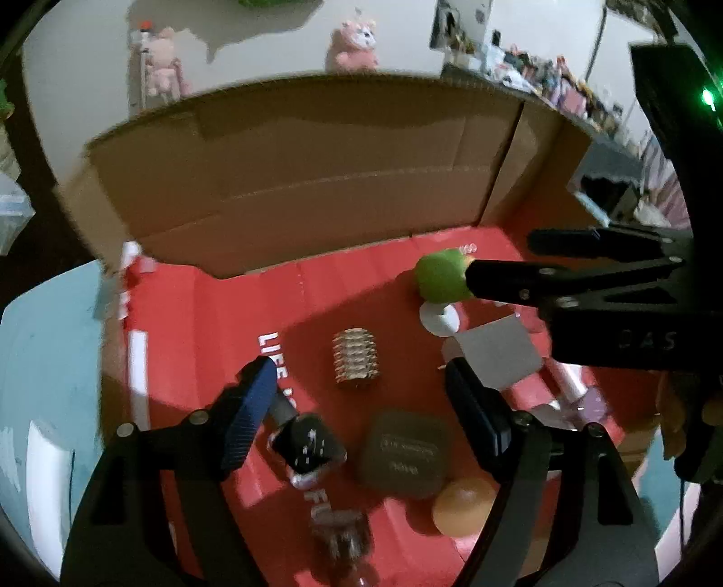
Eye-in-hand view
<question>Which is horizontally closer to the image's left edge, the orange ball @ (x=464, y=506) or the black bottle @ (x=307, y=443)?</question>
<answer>the black bottle</answer>
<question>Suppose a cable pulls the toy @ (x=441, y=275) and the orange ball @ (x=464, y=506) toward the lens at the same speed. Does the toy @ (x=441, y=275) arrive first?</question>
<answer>no</answer>
